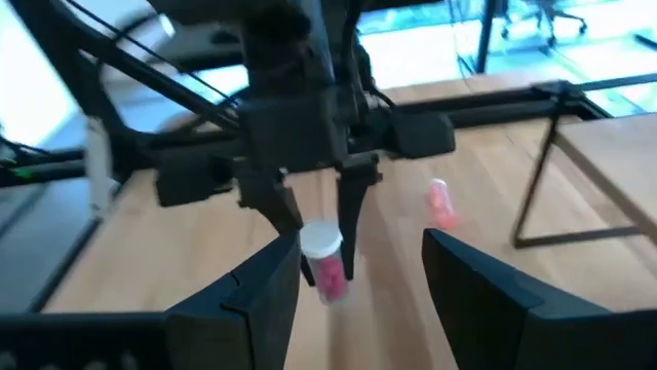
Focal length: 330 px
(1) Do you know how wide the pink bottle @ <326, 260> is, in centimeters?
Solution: About 2.1 cm.
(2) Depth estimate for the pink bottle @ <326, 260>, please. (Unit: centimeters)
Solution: Estimated at 19.5 cm.
